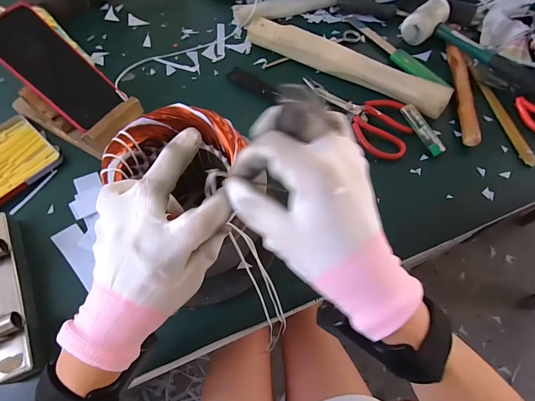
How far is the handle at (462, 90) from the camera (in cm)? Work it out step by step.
Opposite edges: (455, 46), (473, 147)
Real size ≈ 15.8 cm
Size in pixels = √((473 − 455)² + (147 − 46)²) = 103 px
Focal length ≈ 300 px
Distance from the camera = focal length × real size ÷ size in pixels = 300 × 15.8 ÷ 103 = 46.0 cm
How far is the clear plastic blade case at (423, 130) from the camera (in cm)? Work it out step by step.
Opposite edges: (405, 105), (440, 154)
Real size ≈ 8.6 cm
Size in pixels = √((440 − 405)² + (154 − 105)²) = 60 px
Distance from the camera = focal length × real size ÷ size in pixels = 300 × 8.6 ÷ 60 = 43.0 cm
